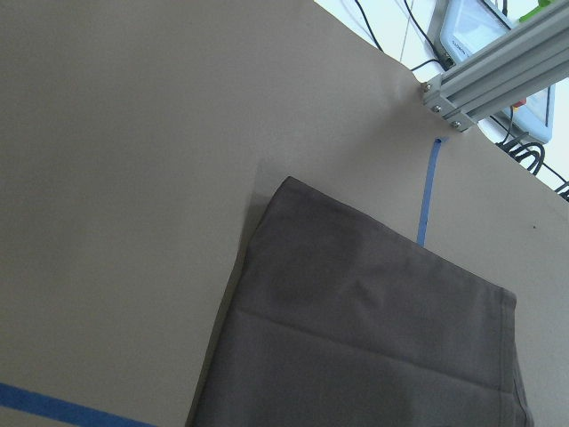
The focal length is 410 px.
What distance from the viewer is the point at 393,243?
1.275 ft

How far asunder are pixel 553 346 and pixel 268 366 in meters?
0.38

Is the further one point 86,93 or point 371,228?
point 371,228

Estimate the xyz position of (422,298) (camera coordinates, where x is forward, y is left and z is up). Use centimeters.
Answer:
(39.0, -13.0, -7.8)

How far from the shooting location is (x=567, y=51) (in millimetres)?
362

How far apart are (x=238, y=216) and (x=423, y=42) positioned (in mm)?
550

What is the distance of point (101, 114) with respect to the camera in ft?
0.92

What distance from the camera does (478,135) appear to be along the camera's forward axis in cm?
51.0

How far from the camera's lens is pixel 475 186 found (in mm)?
481

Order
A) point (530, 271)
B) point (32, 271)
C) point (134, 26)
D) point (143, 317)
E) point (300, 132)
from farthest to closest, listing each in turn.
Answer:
point (530, 271) → point (300, 132) → point (134, 26) → point (143, 317) → point (32, 271)

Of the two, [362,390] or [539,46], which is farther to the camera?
[539,46]

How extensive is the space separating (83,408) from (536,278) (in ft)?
1.63

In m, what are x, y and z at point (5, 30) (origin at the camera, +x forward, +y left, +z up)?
(0.263, 0.179, 0.119)

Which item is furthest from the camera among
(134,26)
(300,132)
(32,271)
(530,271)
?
(530,271)

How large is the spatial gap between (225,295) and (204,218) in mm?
57

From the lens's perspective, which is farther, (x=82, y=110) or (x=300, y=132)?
(x=300, y=132)

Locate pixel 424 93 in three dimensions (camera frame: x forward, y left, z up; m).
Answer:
(0.465, -0.157, 0.137)

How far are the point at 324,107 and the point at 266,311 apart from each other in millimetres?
200

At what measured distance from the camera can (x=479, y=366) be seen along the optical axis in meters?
0.41

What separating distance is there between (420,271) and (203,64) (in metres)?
0.27

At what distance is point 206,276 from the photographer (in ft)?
0.95

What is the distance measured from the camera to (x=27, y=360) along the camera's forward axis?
0.23 metres

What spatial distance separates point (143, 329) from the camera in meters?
0.26
